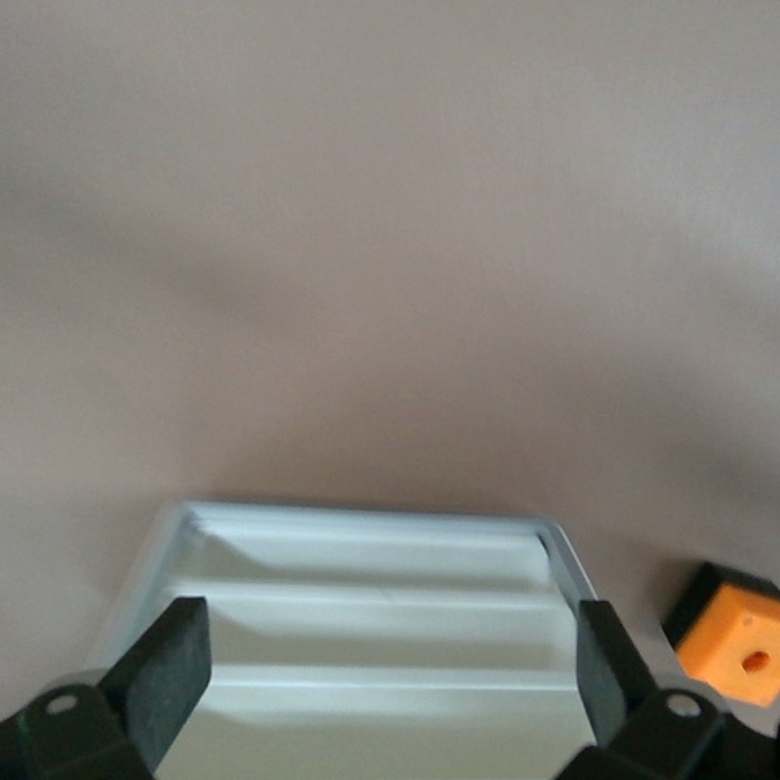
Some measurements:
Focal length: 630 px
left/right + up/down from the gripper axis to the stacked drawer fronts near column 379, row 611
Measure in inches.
1 left, 4 down
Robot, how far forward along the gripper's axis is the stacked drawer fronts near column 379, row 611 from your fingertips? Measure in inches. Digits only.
9
